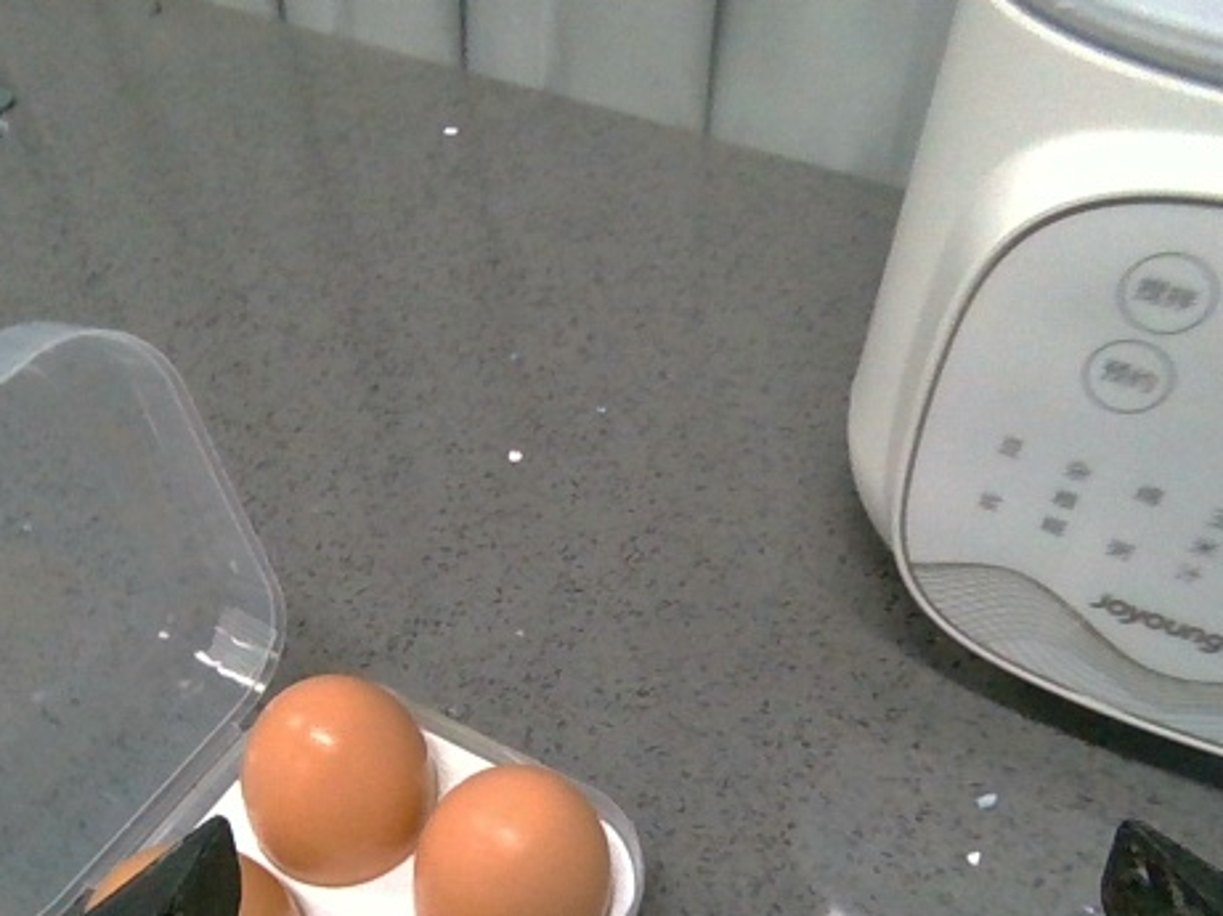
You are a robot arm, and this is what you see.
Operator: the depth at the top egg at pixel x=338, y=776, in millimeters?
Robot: 225 mm.
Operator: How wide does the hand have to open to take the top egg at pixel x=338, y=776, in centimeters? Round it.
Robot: 4 cm.
